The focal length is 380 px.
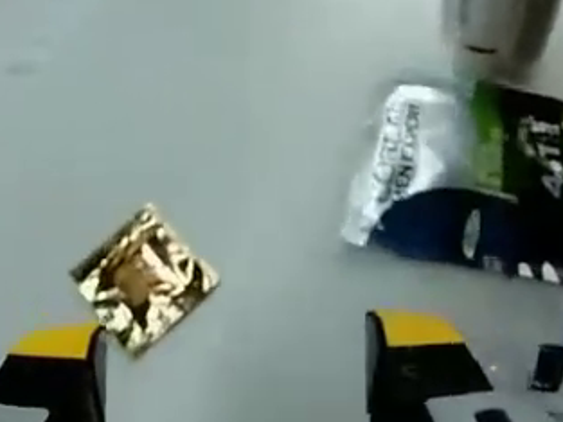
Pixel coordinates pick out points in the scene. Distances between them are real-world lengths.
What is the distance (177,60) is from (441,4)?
0.691 feet

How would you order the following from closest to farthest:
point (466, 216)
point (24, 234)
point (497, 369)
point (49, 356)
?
point (49, 356) → point (497, 369) → point (466, 216) → point (24, 234)

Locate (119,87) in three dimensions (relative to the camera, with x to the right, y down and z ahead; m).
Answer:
(-0.122, -0.092, 0.258)

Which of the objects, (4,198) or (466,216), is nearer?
(466,216)

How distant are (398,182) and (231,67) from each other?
13.9 centimetres

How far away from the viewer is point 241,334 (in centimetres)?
17.4

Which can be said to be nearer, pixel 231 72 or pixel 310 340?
pixel 310 340

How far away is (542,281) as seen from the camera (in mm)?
158

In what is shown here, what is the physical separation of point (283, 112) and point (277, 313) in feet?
0.386

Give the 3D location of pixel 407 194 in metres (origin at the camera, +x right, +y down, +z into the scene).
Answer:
(0.064, -0.006, 0.188)

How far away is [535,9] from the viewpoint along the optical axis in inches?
6.08

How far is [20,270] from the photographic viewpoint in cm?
20.2

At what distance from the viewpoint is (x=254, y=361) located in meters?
0.168

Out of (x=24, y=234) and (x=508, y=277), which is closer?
(x=508, y=277)

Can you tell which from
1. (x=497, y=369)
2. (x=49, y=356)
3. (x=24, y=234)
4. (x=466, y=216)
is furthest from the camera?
(x=24, y=234)

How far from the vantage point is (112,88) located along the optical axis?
0.259 meters

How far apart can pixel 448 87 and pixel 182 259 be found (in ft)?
0.607

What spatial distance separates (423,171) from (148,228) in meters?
0.152

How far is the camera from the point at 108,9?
0.313 meters

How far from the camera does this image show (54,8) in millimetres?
345

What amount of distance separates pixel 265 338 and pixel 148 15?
287 millimetres

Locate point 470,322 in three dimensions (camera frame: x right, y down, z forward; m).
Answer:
(0.089, 0.055, 0.160)

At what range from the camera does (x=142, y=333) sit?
179 millimetres
